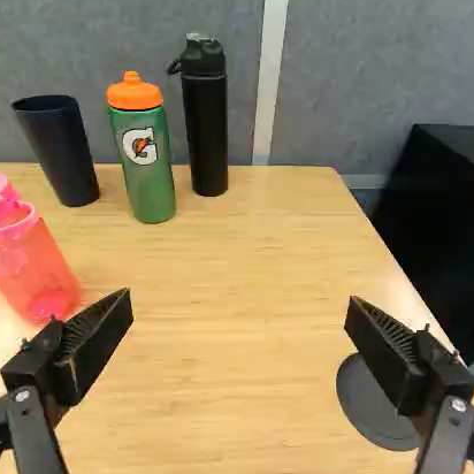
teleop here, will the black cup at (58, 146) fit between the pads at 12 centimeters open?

yep

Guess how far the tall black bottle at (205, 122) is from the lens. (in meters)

The tall black bottle at (205, 122) sits about 0.449 meters away.

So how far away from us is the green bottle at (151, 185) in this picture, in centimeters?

Depth: 42.4 centimeters.

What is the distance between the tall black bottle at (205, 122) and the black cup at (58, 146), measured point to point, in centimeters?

Best guess: 23.0 centimeters.

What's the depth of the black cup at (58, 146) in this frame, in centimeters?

42.2 centimeters or so.

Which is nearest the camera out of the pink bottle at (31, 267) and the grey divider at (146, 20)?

The nearer one is the pink bottle.

